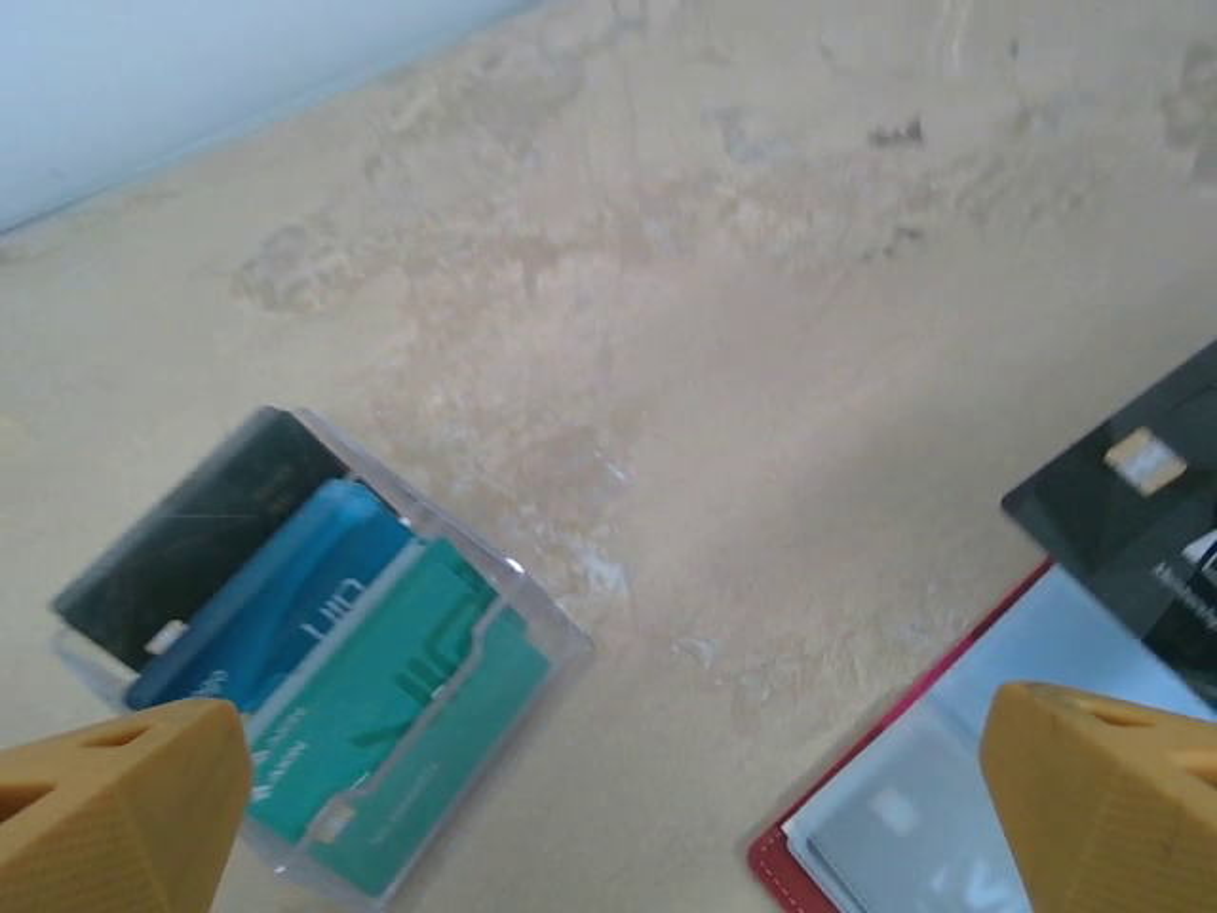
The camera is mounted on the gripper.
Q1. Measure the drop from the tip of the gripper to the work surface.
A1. 6.1 inches

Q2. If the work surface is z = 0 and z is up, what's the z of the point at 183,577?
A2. 2.4 inches

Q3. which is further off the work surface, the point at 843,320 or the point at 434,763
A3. the point at 434,763

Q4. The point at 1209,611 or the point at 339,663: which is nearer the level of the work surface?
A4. the point at 339,663

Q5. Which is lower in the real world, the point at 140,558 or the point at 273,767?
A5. the point at 273,767

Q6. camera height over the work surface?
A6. 9.9 inches

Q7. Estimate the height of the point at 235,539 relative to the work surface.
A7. 2.3 inches

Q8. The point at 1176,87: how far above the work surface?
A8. 0.0 inches

